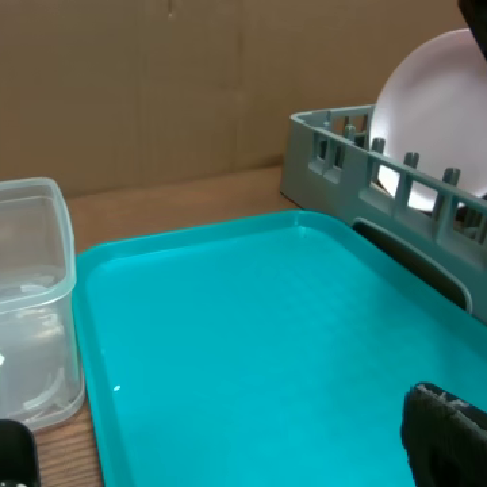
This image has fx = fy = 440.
1. left or right for the teal tray at <303, 337>
Tell me briefly.
Right.
2. depth from camera for the teal tray at <303, 337>
Report lengths in centimeters. Tell me briefly.
Roughly 35.5 centimeters from the viewpoint.
